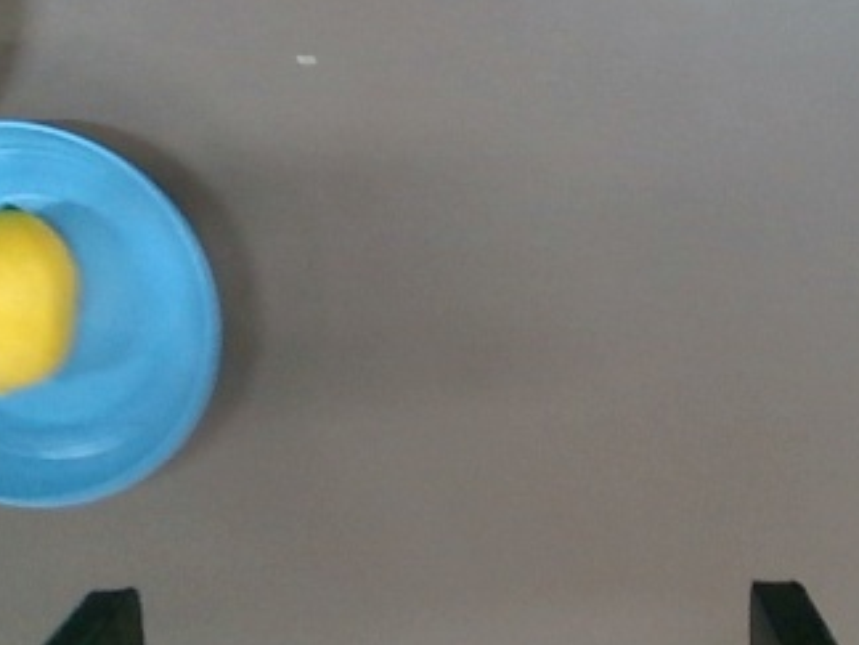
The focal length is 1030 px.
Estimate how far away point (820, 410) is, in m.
0.539
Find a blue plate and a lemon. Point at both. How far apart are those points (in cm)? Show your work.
Blue plate: at (136, 349), depth ≈ 52.1 cm
Lemon: at (6, 298), depth ≈ 46.4 cm
Offset in the image plane ≈ 4.9 cm
Depth offset = 52.1 - 46.4 = 5.7 cm
Distance = sqrt(offset in the image plane^2 + depth offset^2) = sqrt(4.9^2 + 5.7^2) = 7.5 cm
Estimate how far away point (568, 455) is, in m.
0.544
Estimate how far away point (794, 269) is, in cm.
52.2
